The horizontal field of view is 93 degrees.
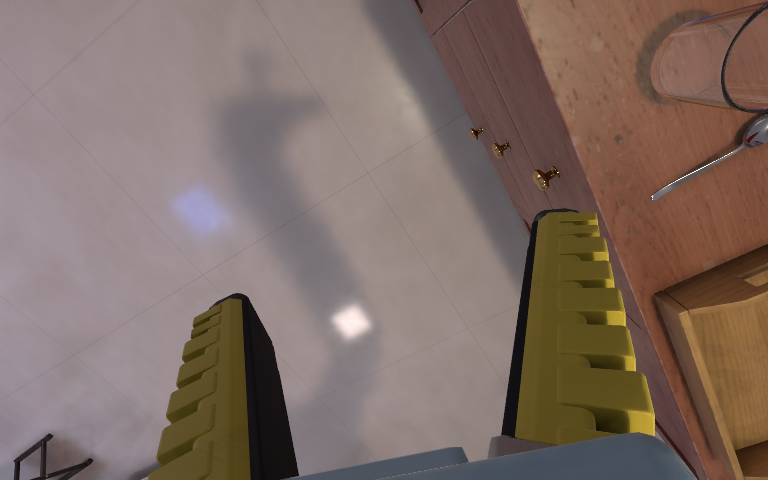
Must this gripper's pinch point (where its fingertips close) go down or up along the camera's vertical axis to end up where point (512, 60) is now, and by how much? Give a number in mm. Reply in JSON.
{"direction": "up", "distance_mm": 247}

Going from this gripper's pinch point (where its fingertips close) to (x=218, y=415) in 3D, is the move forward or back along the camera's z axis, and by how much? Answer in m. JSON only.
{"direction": "back", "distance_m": 0.057}

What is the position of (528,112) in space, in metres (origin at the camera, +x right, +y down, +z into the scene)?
(0.205, -0.181, 0.516)

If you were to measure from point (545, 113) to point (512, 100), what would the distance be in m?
0.120

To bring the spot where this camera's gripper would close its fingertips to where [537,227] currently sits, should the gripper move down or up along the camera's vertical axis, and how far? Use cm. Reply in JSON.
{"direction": "up", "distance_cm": 2.2}

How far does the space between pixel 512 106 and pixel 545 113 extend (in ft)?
0.442

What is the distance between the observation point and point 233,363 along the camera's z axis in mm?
99

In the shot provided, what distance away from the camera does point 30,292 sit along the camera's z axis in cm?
142.4

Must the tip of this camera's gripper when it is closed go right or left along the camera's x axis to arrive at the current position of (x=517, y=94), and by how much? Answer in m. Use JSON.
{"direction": "right", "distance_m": 0.188}

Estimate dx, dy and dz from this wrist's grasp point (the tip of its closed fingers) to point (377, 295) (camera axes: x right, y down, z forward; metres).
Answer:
(-0.028, 0.198, 1.273)

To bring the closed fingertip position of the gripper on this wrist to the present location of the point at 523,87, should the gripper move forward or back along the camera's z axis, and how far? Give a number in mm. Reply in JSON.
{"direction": "forward", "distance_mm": 341}

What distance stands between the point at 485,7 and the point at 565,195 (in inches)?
11.43

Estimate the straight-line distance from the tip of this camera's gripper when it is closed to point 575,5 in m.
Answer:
0.353

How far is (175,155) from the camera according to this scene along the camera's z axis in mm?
1197

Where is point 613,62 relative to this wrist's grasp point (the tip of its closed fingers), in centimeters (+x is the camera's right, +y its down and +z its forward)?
(22.2, -19.1, 21.6)

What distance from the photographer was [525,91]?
0.481 meters

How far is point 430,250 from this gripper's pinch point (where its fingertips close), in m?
1.202

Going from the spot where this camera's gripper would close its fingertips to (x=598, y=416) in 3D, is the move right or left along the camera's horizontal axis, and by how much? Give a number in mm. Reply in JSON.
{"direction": "right", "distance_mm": 31}

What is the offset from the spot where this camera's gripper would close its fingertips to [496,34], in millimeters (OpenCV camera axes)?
(143, -283, 331)

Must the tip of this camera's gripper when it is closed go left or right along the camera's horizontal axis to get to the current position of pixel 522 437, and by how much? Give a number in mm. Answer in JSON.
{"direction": "right", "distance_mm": 19}
